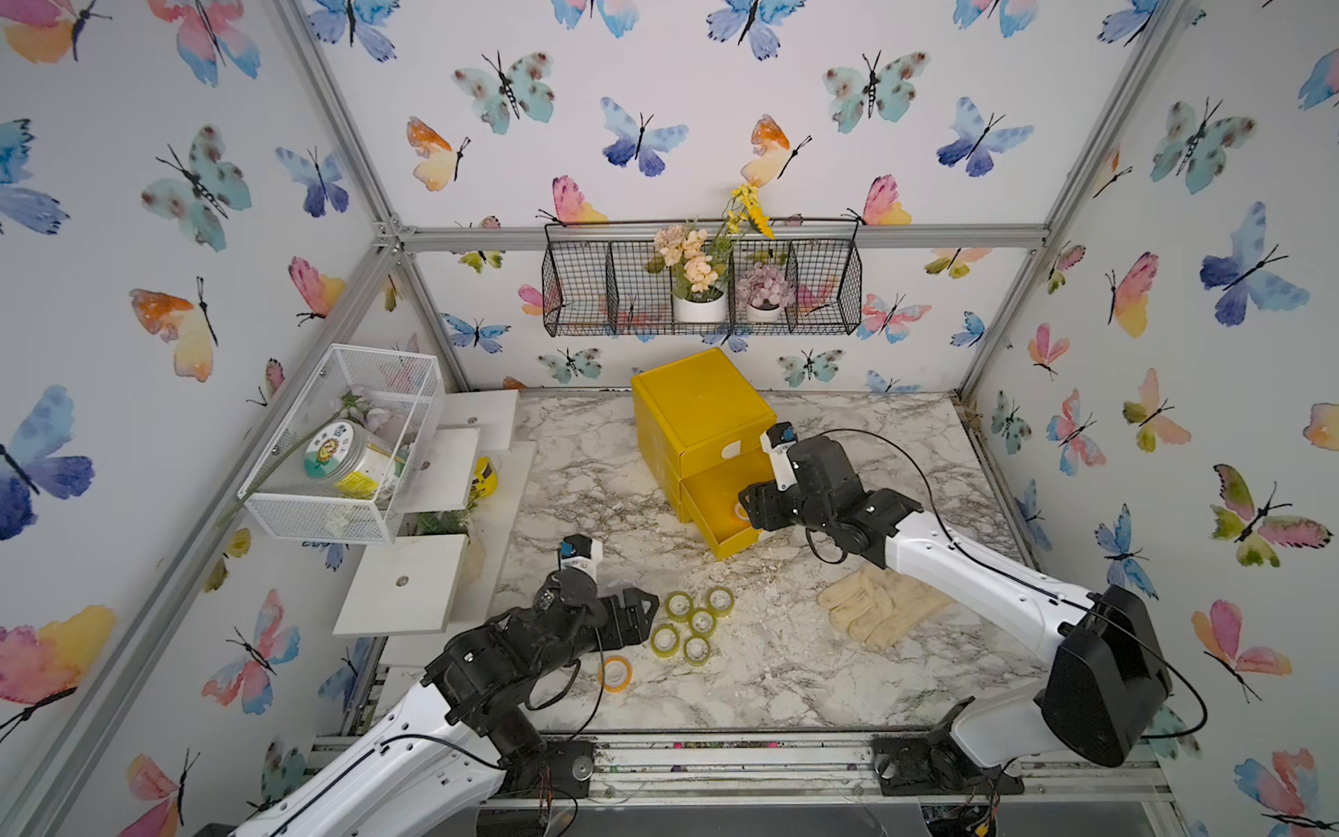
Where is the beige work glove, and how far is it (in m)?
(877, 609), 0.900 m
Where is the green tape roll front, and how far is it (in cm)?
(697, 649), 86.4 cm
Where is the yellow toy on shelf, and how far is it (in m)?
(485, 474), 0.992 m
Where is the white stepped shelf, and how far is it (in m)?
(485, 478), 0.997 m
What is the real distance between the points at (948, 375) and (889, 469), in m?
0.313
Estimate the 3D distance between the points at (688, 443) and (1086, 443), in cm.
67.9
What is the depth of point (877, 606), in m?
0.905
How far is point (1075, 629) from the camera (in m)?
0.434
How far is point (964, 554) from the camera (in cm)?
51.6
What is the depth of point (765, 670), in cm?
84.6
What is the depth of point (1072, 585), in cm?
47.0
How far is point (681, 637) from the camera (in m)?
0.876
